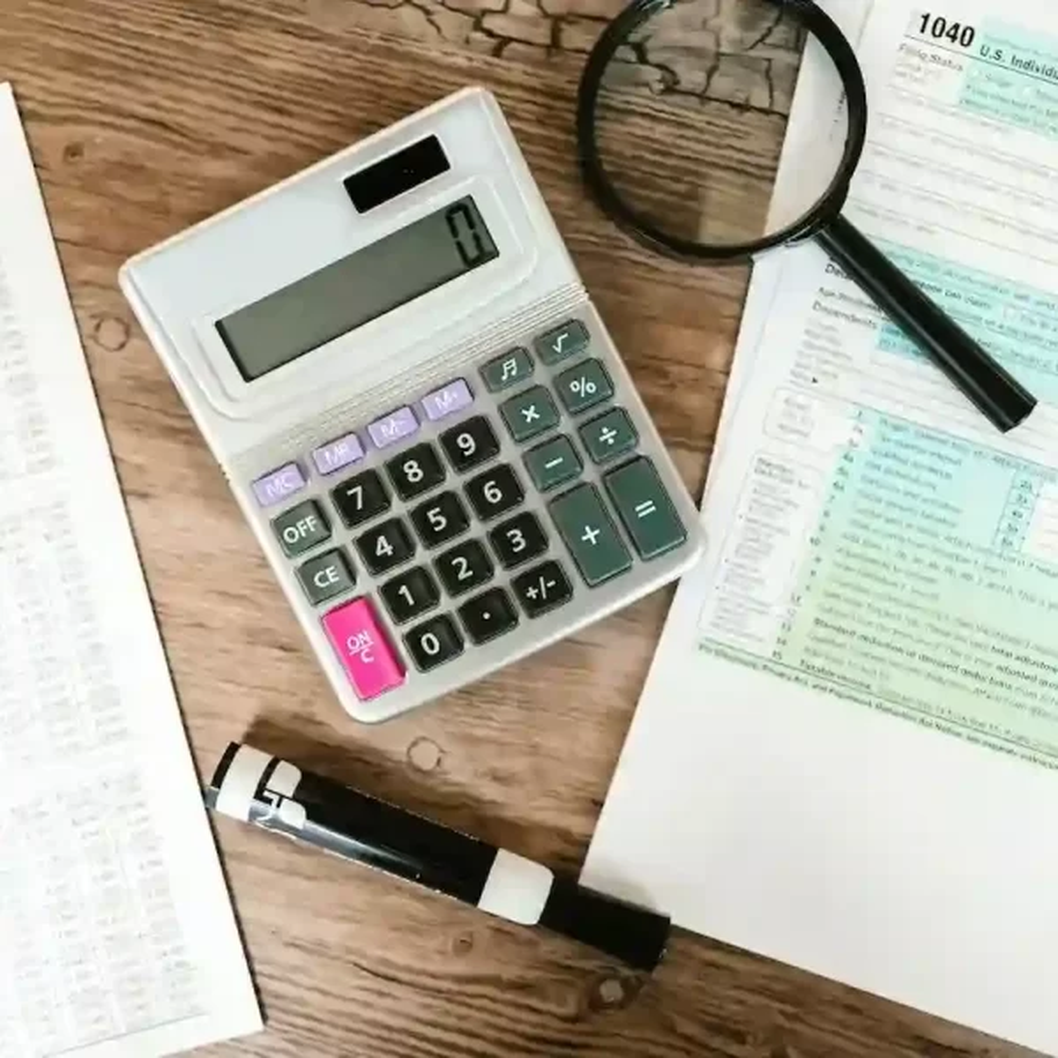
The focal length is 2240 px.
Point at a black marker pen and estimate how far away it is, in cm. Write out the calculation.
Position in the image: (429, 856)
Edge pixels: (217, 771), (665, 944)
Size in the image = √((665 − 217)² + (944 − 771)²) = 480 px
Real size ≈ 12.9 cm
Distance from the camera = focal length × real size ÷ size in the image = 2240 × 12.9 ÷ 480 = 60.2 cm
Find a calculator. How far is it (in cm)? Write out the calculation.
Position in the image: (417, 406)
Edge pixels: (300, 173), (538, 644)
Size in the image = √((538 − 300)² + (644 − 173)²) = 528 px
Real size ≈ 13.8 cm
Distance from the camera = focal length × real size ÷ size in the image = 2240 × 13.8 ÷ 528 = 58.5 cm
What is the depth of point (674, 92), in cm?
60.8
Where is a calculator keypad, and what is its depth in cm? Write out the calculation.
Position in the image: (469, 510)
Edge pixels: (304, 595), (635, 429)
Size in the image = √((635 − 304)² + (595 − 429)²) = 370 px
Real size ≈ 9.7 cm
Distance from the camera = focal length × real size ÷ size in the image = 2240 × 9.7 ÷ 370 = 58.7 cm
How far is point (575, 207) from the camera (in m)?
0.611
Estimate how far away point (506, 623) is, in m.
0.587
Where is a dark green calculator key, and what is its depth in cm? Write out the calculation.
Position in the image: (646, 508)
Edge pixels: (625, 466), (667, 551)
Size in the image = √((667 − 625)² + (551 − 466)²) = 95 px
Real size ≈ 2.5 cm
Distance from the camera = focal length × real size ÷ size in the image = 2240 × 2.5 ÷ 95 = 58.9 cm
